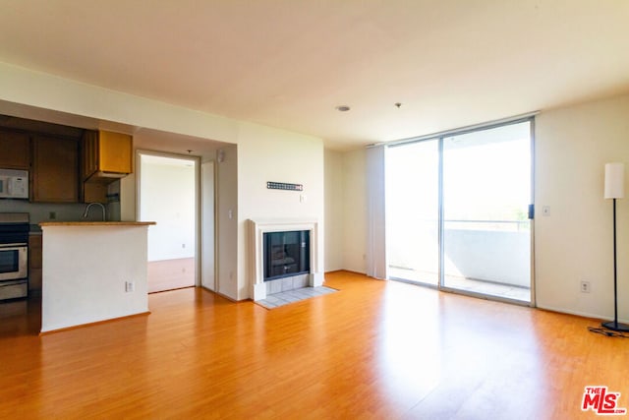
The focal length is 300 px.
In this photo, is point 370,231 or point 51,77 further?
point 370,231

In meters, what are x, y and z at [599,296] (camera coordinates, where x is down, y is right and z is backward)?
(0.97, 3.19, -3.31)

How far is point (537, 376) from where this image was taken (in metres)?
2.18

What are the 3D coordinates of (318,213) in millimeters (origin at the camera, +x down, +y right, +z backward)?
(67, 75, -5031)

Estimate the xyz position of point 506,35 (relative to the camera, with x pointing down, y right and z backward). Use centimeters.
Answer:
(-122, 135, -208)

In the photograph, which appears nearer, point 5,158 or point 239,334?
point 239,334

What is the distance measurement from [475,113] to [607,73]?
1.23 metres

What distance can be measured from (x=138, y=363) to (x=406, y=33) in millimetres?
3238

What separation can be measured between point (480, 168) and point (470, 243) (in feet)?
3.86

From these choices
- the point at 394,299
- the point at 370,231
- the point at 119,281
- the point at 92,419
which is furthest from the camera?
the point at 370,231

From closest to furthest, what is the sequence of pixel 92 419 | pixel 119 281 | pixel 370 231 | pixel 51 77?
pixel 92 419
pixel 51 77
pixel 119 281
pixel 370 231

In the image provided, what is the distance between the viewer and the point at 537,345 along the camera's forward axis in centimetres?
268

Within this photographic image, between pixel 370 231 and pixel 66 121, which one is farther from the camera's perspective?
pixel 370 231

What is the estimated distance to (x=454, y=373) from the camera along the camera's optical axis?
2.23 meters

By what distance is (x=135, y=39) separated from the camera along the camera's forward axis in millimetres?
2137

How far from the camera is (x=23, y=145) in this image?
14.1ft

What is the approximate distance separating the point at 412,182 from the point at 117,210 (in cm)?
481

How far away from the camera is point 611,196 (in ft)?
9.96

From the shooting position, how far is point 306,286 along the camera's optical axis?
480cm

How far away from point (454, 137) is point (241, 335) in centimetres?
408

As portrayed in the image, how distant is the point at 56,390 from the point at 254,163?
303 centimetres

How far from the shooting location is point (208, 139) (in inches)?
149

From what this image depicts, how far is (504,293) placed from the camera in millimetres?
4211
